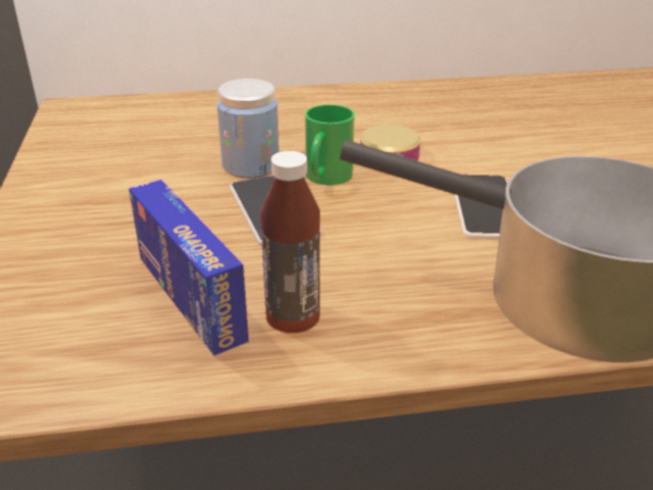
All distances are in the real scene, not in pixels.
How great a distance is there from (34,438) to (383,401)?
29.3cm

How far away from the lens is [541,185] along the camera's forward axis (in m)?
0.752

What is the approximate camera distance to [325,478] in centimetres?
146.8

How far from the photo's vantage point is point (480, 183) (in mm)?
686

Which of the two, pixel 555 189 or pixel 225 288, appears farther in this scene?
pixel 555 189

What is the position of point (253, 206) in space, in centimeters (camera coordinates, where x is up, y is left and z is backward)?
(4.7, 9.0, -86.5)

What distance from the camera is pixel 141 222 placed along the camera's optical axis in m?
0.728

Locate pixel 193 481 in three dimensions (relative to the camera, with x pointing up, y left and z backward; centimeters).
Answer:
(-49.3, 27.8, -145.9)

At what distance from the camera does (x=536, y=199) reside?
29.90 inches

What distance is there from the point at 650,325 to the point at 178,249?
0.430 m

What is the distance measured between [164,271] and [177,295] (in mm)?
30

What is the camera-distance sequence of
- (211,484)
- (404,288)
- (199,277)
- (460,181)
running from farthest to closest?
1. (211,484)
2. (404,288)
3. (460,181)
4. (199,277)

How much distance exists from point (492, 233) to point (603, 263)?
23.1 centimetres

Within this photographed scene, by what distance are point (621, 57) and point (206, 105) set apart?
0.775 m

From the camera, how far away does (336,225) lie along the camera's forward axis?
846 mm

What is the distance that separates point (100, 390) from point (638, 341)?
0.482 metres

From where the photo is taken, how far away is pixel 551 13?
1.240 meters

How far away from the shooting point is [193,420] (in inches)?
23.28

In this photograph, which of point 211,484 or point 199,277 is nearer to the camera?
point 199,277

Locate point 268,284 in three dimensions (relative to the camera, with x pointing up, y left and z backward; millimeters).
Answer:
(-37, 54, -658)

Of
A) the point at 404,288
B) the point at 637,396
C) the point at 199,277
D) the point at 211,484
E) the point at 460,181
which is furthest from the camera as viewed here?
the point at 637,396

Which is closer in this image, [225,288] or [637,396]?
[225,288]

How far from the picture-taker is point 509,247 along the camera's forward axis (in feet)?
2.196
